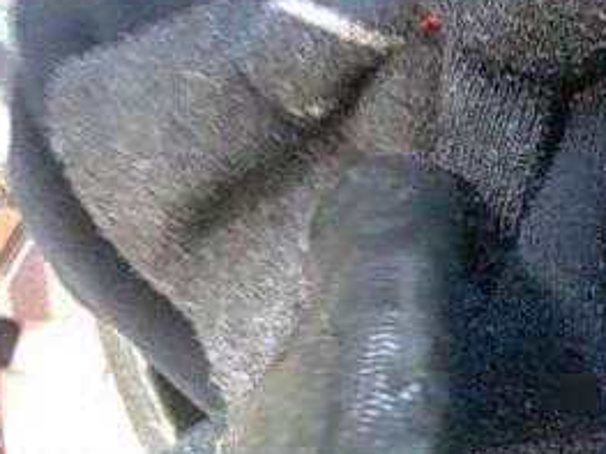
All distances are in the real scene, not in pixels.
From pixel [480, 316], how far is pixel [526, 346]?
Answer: I'd say 0.6 cm.
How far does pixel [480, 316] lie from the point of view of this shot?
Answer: 10.3 cm, roughly.
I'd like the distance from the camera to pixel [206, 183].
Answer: Maybe 13.0 cm.
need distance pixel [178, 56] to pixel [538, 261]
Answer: Straight line: 6.0 cm.
